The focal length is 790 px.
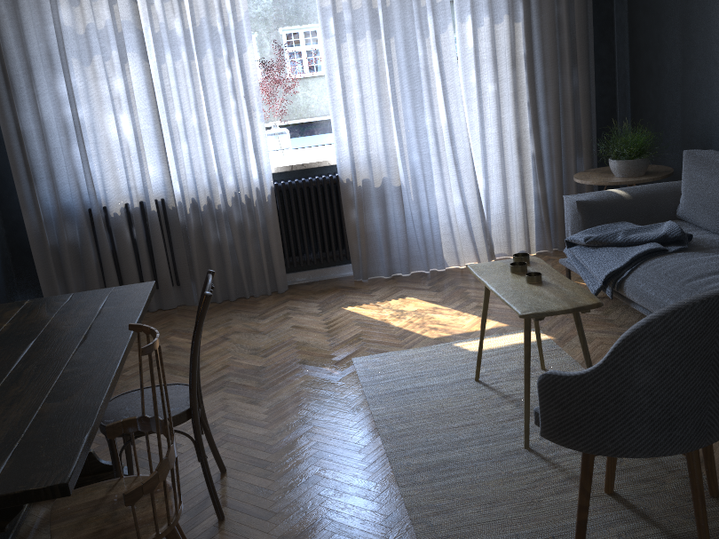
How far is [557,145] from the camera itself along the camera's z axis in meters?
5.37

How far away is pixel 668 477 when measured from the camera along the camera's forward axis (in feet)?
8.64

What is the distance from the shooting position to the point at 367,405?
137 inches

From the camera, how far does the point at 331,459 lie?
3052 mm

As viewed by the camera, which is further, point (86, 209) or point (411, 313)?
point (86, 209)

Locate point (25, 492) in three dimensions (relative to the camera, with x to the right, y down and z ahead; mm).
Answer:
(-671, 447, 1595)

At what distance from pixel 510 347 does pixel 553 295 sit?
1.04 meters

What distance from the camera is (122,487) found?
2.28 meters

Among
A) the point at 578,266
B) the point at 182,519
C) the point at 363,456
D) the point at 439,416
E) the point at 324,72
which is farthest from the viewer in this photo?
the point at 324,72

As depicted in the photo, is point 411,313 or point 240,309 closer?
point 411,313

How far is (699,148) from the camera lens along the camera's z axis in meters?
4.63

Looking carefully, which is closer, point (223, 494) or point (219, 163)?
point (223, 494)

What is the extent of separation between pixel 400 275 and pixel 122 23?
2.40 meters

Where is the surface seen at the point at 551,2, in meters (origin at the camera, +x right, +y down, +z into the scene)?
(1.26, -1.75, 5.13)

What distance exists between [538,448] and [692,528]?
0.68m

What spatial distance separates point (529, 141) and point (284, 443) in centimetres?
302

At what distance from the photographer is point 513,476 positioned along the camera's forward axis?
2760 millimetres

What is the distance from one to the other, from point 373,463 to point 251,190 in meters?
2.62

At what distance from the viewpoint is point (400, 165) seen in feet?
17.4

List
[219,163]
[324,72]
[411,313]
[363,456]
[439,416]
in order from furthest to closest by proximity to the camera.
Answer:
[324,72], [219,163], [411,313], [439,416], [363,456]

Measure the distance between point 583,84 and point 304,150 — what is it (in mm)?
1967

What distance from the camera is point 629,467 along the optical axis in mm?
2721

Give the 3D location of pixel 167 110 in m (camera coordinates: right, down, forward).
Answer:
(-1.20, -1.00, 4.97)
